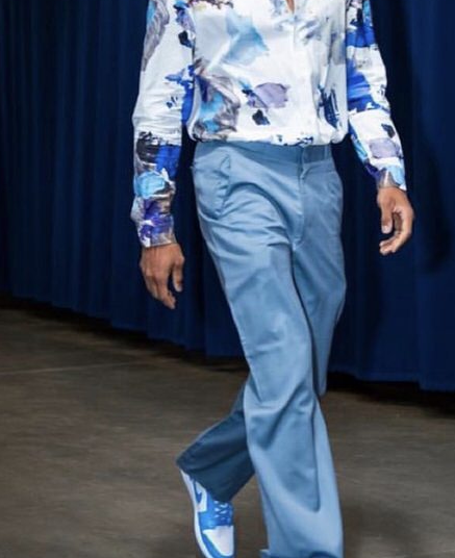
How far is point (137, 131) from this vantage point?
7.30 feet

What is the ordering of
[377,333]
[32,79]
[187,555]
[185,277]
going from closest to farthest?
[187,555] < [377,333] < [185,277] < [32,79]

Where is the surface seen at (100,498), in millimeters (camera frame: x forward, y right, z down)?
(2986, -281, 484)

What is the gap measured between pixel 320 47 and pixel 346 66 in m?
0.15

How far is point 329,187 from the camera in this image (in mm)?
2169

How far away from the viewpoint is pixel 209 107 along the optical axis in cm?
218

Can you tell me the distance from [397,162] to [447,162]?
1.55 metres

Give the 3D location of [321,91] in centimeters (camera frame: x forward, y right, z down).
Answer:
(221, 16, -32)

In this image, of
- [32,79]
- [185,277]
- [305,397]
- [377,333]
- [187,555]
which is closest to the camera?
[305,397]

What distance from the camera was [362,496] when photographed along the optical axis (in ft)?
9.66

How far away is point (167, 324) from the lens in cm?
520

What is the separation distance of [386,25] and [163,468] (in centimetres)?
152

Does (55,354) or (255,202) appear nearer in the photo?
(255,202)

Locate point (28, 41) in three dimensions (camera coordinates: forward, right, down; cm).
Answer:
(656, -99, -118)

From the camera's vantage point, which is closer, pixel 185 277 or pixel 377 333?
pixel 377 333

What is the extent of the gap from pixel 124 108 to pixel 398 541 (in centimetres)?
320

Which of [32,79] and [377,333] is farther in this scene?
[32,79]

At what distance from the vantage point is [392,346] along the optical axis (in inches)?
158

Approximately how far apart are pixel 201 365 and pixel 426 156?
4.86 ft

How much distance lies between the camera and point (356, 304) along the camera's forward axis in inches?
162

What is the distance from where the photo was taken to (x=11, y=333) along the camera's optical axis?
5995 mm

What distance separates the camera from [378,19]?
12.9ft

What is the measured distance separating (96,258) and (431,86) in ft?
7.78
